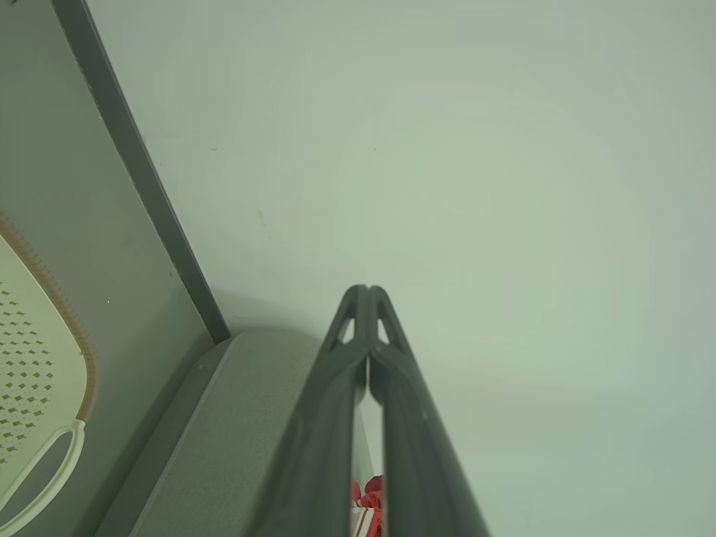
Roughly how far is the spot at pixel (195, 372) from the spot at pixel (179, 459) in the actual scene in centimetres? 21.4 cm
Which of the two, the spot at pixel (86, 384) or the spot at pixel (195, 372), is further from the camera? The spot at pixel (195, 372)
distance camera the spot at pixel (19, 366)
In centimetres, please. 36.5 cm
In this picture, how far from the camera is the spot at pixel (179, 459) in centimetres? 56.8 cm
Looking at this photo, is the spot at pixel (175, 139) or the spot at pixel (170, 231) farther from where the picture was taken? The spot at pixel (170, 231)
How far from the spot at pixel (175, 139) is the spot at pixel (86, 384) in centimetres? 38.2 cm
